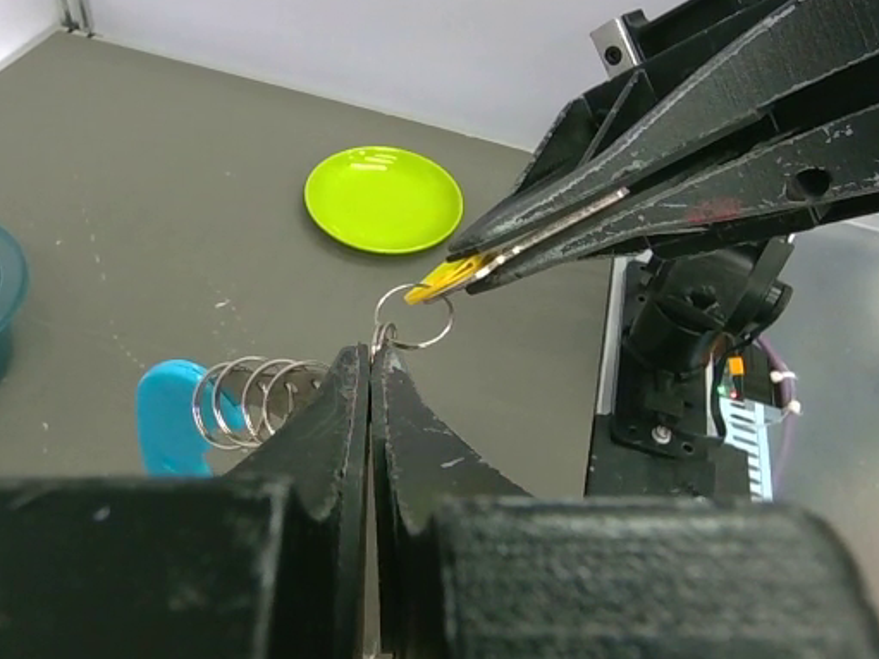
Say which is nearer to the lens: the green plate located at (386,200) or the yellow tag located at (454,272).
the yellow tag

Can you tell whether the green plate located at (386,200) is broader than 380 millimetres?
no

